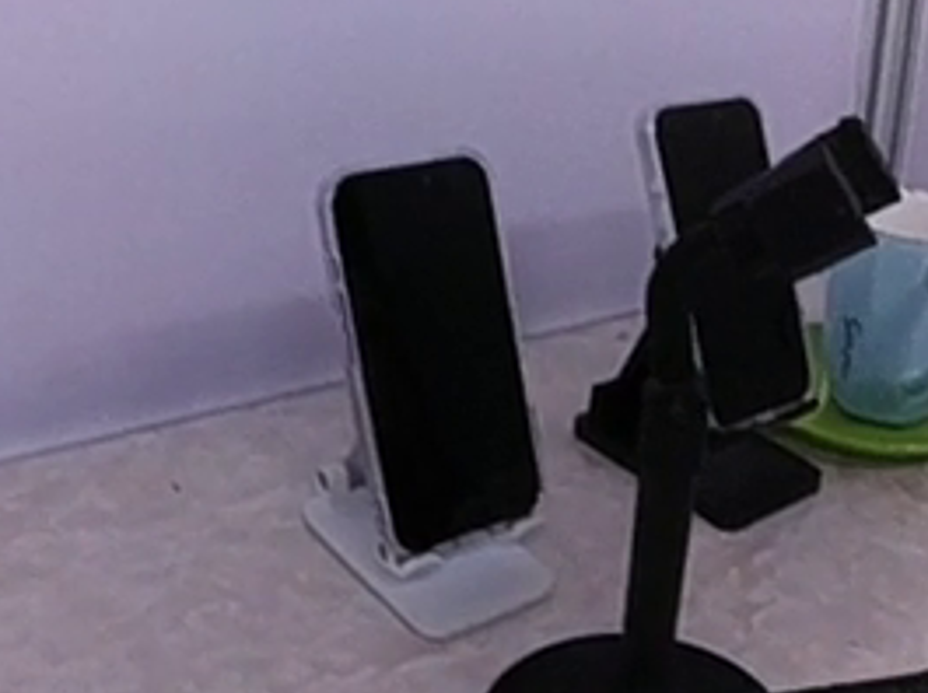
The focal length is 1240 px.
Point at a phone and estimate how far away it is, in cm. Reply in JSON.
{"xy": [411, 236], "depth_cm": 46.3}
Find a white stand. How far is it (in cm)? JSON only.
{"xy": [442, 593], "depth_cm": 48.9}
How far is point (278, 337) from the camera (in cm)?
66.5
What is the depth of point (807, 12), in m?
0.81
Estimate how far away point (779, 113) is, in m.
0.83
